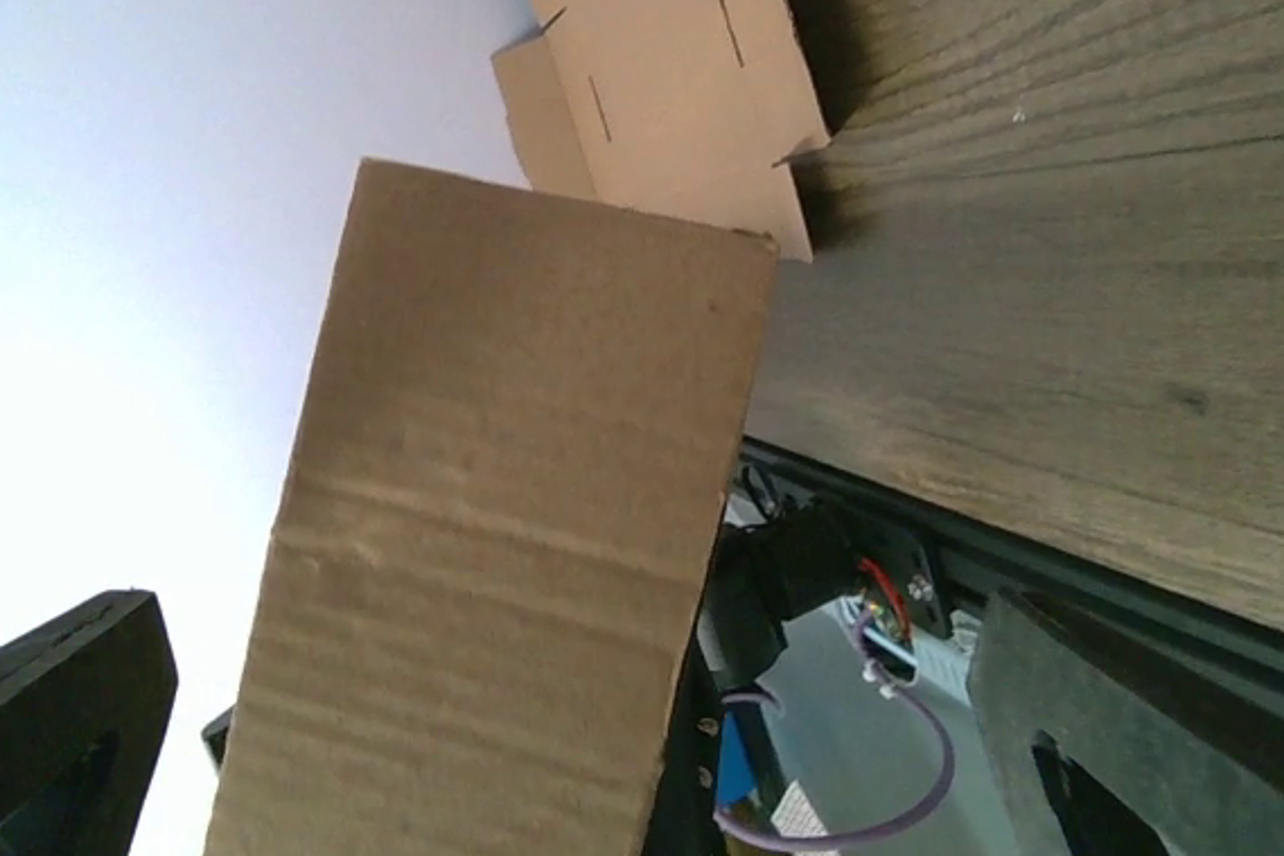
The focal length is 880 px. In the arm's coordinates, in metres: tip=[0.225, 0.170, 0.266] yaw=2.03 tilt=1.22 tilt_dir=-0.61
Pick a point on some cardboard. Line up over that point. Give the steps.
Cardboard: at (526, 400)
Where the gripper would land: (591, 631)
Gap right in the image ≈ -0.023 m
Gap up in the image ≈ 0.012 m
Image right, in the arm's axes = (cos(yaw), sin(yaw)) = (cos(2.03), sin(2.03)) = (-0.443, 0.896)
Image up, in the arm's axes = (-sin(yaw), cos(yaw)) = (-0.896, -0.443)
Move = gap right * image right + gap up * image up = -0.023 * (-0.443, 0.896) + 0.012 * (-0.896, -0.443) = (-0.001, -0.026) m
Goal = tip + move = (0.225, 0.170) + (-0.001, -0.026) = (0.224, 0.144) m
Distance to move = sqrt((-0.001)^2 + (-0.026)^2) = 0.026 m
Lined up already (within 0.02 m)? 0.026 >= 0.02, so no
